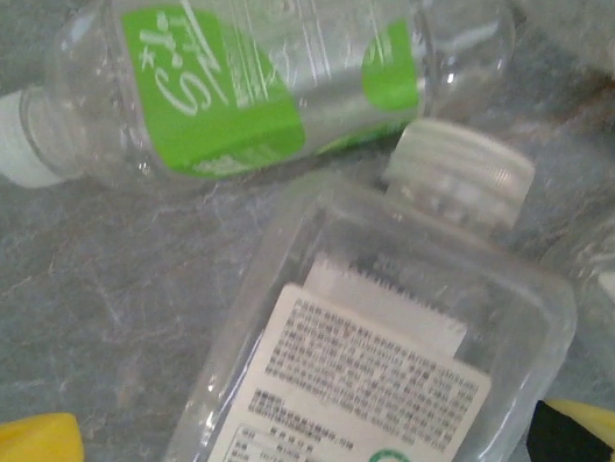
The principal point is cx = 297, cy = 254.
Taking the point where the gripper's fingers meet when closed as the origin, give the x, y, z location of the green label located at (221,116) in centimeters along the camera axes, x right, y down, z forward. -2.1, -7.0, 2.5
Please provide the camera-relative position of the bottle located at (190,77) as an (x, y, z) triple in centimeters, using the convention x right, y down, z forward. -2.8, -4.6, 11.9
